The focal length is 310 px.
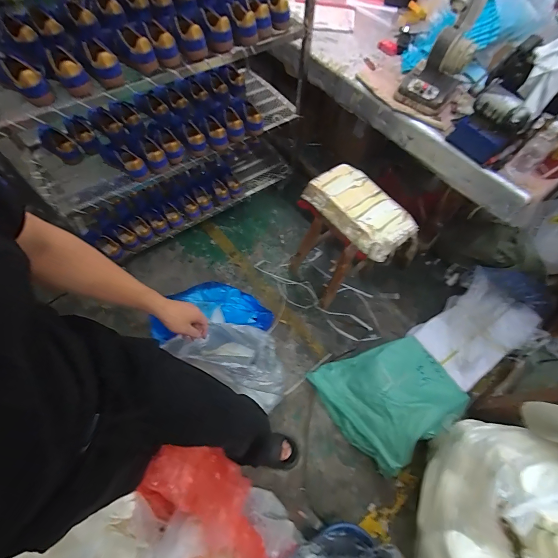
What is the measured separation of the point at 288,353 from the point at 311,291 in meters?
0.349

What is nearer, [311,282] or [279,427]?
[279,427]

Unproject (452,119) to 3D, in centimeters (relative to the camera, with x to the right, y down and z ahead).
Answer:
(64.2, -58.8, 113.5)

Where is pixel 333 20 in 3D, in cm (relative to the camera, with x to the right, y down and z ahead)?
(27.5, -131.5, 156.2)

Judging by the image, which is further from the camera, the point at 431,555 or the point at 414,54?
the point at 414,54

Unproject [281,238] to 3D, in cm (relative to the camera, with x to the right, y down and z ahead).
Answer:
(1.6, -23.4, 176.9)

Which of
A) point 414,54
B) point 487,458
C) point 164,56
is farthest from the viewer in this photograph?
point 414,54

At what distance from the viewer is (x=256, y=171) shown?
186.0cm

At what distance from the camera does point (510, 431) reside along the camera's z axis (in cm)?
98.1

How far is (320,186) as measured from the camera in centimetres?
125.3

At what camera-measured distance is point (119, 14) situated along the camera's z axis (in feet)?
3.523

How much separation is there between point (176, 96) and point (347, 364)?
4.789ft

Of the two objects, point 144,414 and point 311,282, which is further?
point 311,282

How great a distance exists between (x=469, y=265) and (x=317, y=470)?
1195mm

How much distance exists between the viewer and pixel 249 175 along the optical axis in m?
1.843

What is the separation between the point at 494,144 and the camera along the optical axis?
1070mm

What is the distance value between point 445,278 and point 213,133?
1389 mm

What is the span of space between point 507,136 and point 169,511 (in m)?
1.755

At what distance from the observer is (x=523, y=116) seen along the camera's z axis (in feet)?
3.099

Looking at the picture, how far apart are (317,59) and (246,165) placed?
2.202 feet

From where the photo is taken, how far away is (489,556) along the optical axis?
79.2cm

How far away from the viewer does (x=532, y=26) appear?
1.168 metres

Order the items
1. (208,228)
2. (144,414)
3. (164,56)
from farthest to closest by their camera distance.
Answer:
(208,228) > (164,56) > (144,414)
